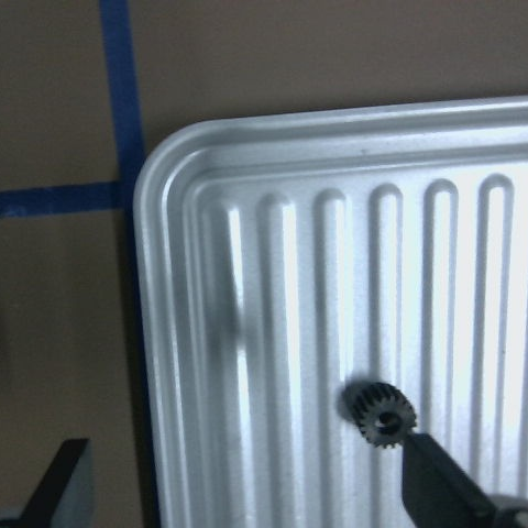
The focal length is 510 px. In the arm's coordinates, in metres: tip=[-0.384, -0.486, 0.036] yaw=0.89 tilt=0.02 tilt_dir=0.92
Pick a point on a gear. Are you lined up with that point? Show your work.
Gear: at (383, 413)
Spot straight below the gripper: (234, 403)
Error right in the image ≈ 0.055 m
Error up in the image ≈ -0.002 m
Image right, in the arm's axes = (cos(yaw), sin(yaw)) = (cos(0.89), sin(0.89)) = (0.629, 0.777)
Image up, in the arm's axes = (-sin(yaw), cos(yaw)) = (-0.777, 0.629)
Move = error right × image right + error up × image up = 0.055 × (0.629, 0.777) + (-0.002) × (-0.777, 0.629) = (0.036, 0.041) m
Goal = tip + move = (-0.384, -0.486) + (0.036, 0.041) = (-0.348, -0.445) m
Length of the move = √(0.036² + 0.041²) = 0.055 m
Lined up (within 0.02 m)? 0.055 ≥ 0.02, so no
